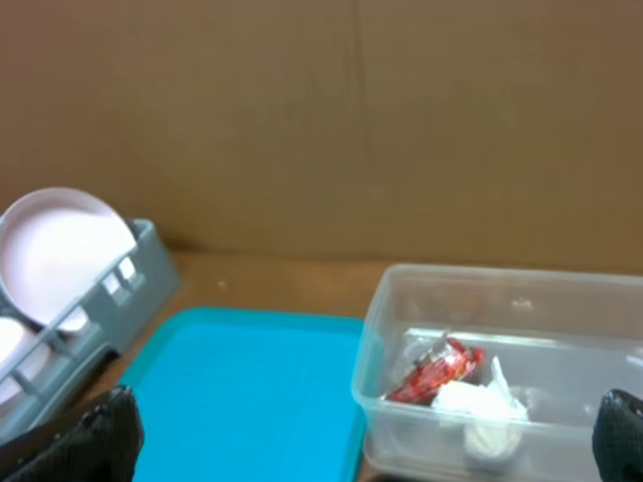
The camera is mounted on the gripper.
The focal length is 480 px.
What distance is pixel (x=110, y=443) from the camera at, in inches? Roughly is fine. ~3 inches
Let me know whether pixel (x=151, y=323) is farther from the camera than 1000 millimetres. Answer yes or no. no
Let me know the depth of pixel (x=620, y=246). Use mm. ~585 millimetres
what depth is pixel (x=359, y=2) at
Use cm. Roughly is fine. ~52 centimetres
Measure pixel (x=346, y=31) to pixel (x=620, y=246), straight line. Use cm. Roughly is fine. ~44 centimetres
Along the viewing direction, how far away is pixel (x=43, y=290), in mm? ~591 millimetres
